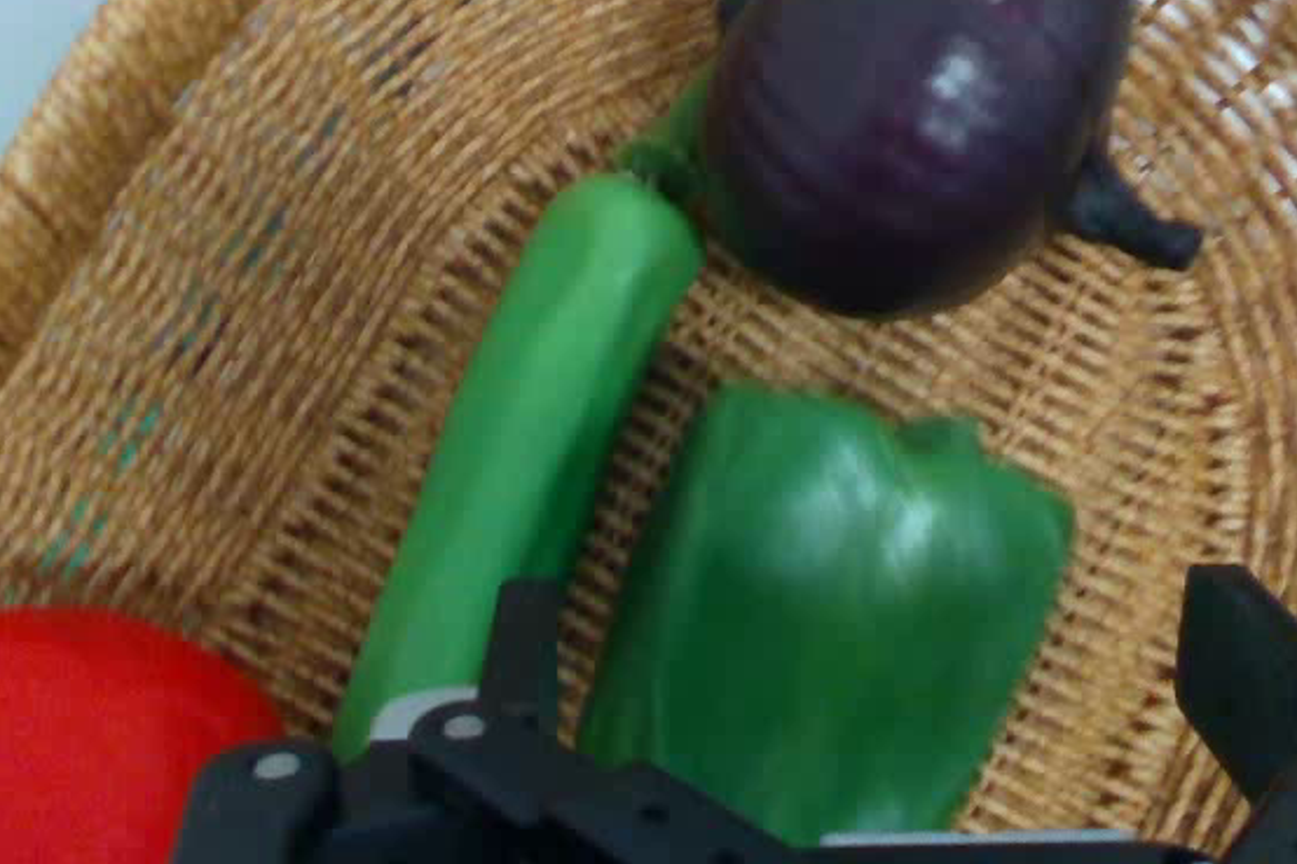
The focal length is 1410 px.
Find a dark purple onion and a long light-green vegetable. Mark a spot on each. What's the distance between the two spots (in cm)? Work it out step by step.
Dark purple onion: at (914, 92), depth ≈ 21.8 cm
Long light-green vegetable: at (530, 432), depth ≈ 25.3 cm
Gap across the image ≈ 8.0 cm
Depth gap = 25.3 - 21.8 = 3.5 cm
Distance = sqrt(gap across the image^2 + depth gap^2) = sqrt(8.0^2 + 3.5^2) = 8.7 cm
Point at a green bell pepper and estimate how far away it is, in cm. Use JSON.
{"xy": [846, 598], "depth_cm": 20.6}
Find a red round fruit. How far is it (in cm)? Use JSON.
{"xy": [50, 806], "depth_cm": 20.6}
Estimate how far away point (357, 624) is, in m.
0.280
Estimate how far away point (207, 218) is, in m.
0.271
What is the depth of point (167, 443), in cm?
27.5
